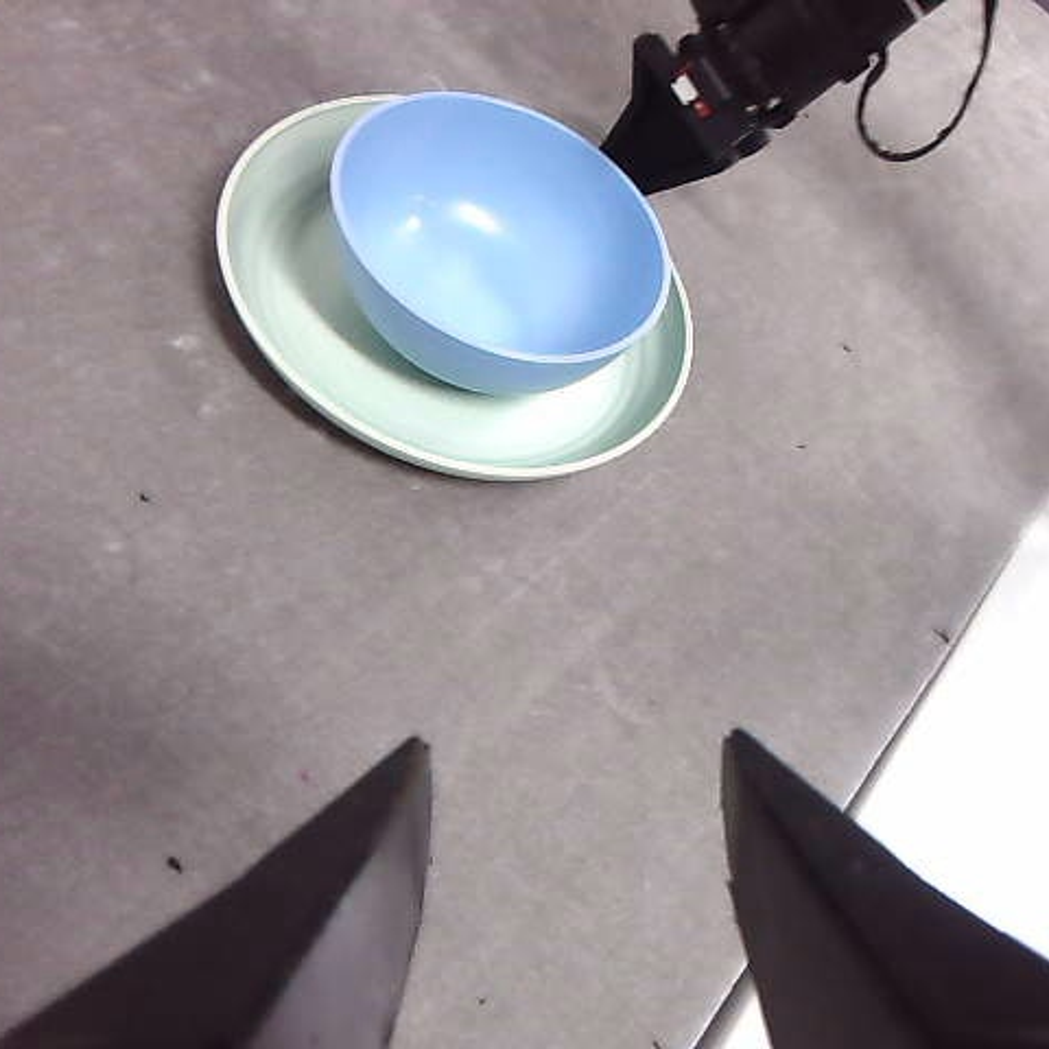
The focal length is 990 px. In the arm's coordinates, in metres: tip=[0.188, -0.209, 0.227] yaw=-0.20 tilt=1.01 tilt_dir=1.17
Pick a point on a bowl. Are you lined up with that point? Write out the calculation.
Bowl: pixel (501, 239)
Where the gripper would land if lowered straight down: (362, 1034)
Gap right in the picture ≈ 0.017 m
Gap up in the picture ≈ 0.317 m
Picture right, in the arm's axes = (cos(yaw), sin(yaw)) = (cos(-0.20), sin(-0.20)) = (0.980, -0.199)
Picture up, in the arm's axes = (-sin(yaw), cos(yaw)) = (0.199, 0.980)
Move = gap right · picture right + gap up · picture up = 0.017 · (0.980, -0.199) + 0.317 · (0.199, 0.980) = (0.080, 0.307) m
Goal = tip + move = (0.188, -0.209) + (0.080, 0.307) = (0.268, 0.098) m
Length of the move = √(0.080² + 0.307²) = 0.317 m
Lined up (within 0.02 m)? 0.317 ≥ 0.02, so no
